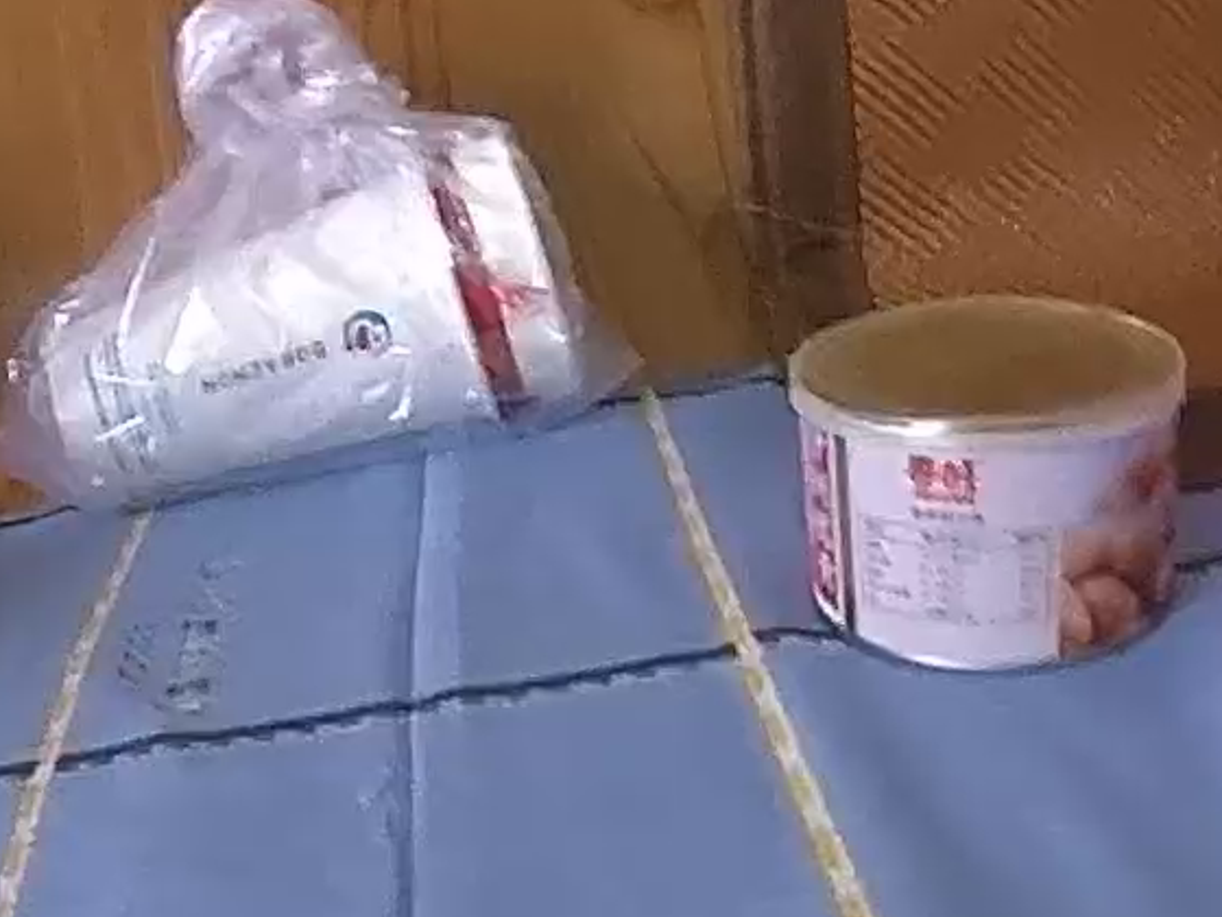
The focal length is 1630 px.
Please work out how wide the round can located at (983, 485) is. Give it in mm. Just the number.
79
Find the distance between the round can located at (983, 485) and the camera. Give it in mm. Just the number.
312
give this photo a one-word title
containers
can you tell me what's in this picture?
a white cylindrical package wrapped in clear plastic lies next to a short round tub with a gold-coloured lid, on a blue lined cloth in front of brown panels.
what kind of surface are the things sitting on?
a blue cloth with dark and yellowish lines
